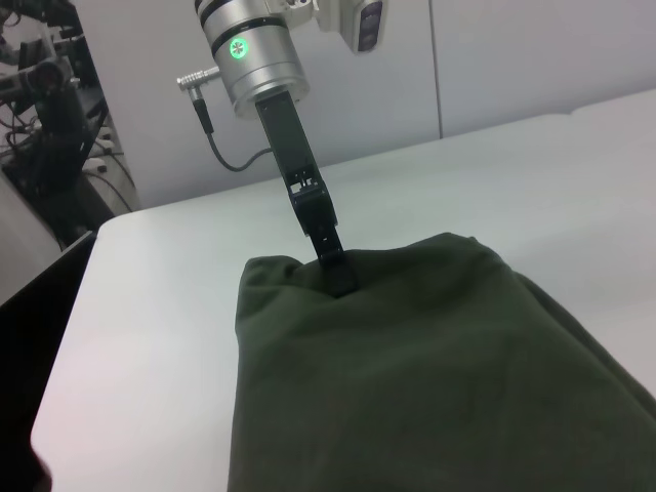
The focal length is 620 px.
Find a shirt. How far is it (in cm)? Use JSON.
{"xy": [431, 370], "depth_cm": 37.0}
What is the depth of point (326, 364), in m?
0.383
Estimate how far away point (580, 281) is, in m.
0.442
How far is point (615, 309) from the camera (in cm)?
40.6
